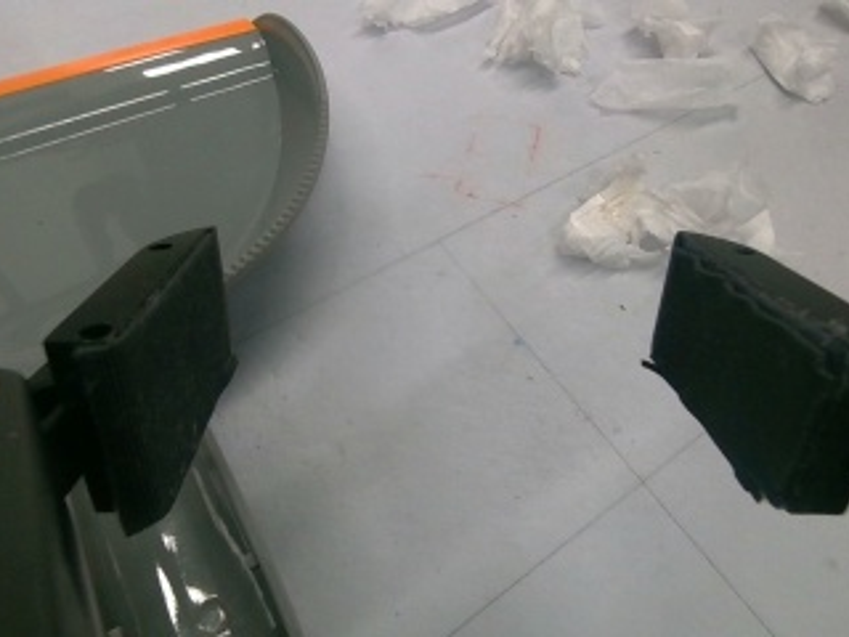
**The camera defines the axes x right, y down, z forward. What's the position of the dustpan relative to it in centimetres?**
[-12.9, -4.6, 19.0]

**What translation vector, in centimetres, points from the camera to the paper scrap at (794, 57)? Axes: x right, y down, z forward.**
[16.0, -10.9, 23.7]

